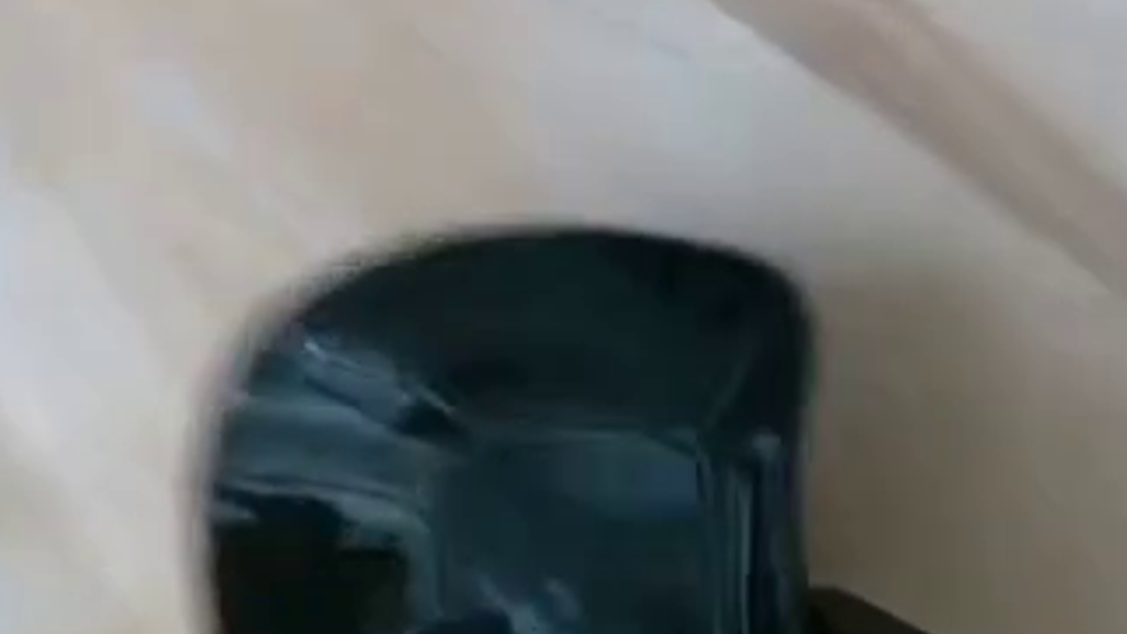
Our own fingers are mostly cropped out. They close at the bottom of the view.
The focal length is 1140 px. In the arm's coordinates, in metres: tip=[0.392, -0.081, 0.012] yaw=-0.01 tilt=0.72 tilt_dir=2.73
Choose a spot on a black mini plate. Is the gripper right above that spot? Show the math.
Black mini plate: pixel (509, 439)
Going straight down, the gripper lands at: (642, 630)
Error right in the image ≈ -0.006 m
Error up in the image ≈ 0.019 m
Image right, in the arm's axes = (cos(yaw), sin(yaw)) = (cos(-0.01), sin(-0.01)) = (1.000, -0.010)
Image up, in the arm's axes = (-sin(yaw), cos(yaw)) = (0.010, 1.000)
Move = error right × image right + error up × image up = -0.006 × (1.000, -0.010) + 0.019 × (0.010, 1.000) = (-0.006, 0.019) m
Target = tip + move = (0.392, -0.081) + (-0.006, 0.019) = (0.386, -0.062) m
Distance to move = √((-0.006)² + 0.019²) = 0.01992 m
Lined up (within 0.02 m)? 0.01992 < 0.02, so yes
